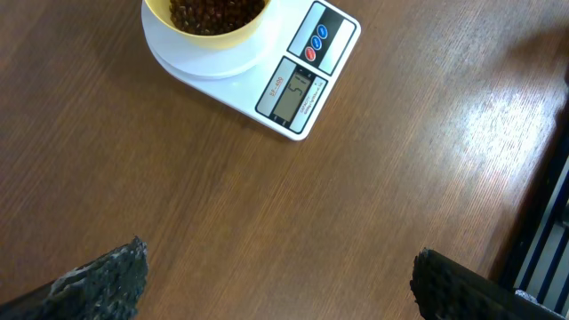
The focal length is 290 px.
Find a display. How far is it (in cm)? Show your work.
Position in the image: (299, 84)
Edges: (281, 117), (303, 76)
Size in the image = √((303 − 281)² + (117 − 76)²) = 47 px
True size ≈ 5.0 cm
Depth = focal length × true size / size in the image = 290 × 5.0 / 47 = 30.9 cm
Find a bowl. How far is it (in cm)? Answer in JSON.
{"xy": [220, 41], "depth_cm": 25.4}
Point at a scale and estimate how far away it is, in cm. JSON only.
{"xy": [271, 76], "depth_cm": 30.5}
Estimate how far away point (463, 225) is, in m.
0.315
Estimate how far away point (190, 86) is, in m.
0.325
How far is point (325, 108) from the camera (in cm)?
32.5
